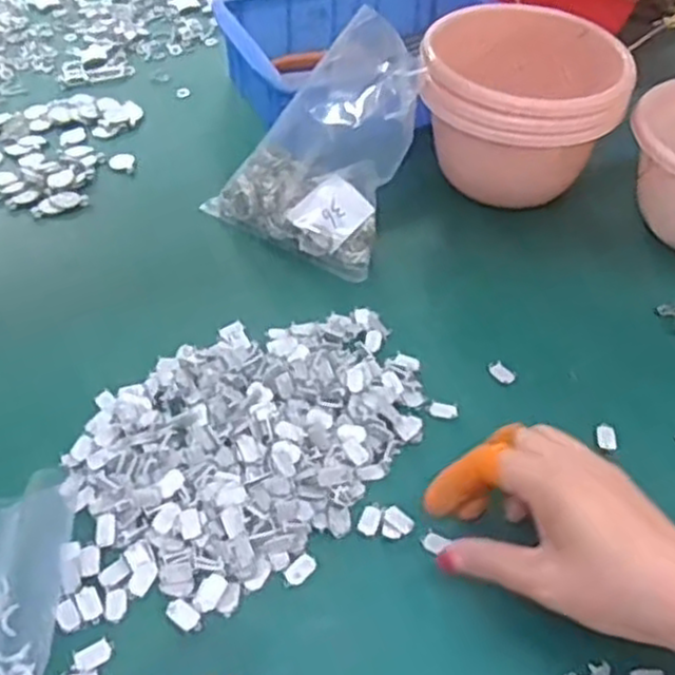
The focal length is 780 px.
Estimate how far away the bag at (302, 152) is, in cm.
55.8
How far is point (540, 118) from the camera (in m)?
0.561
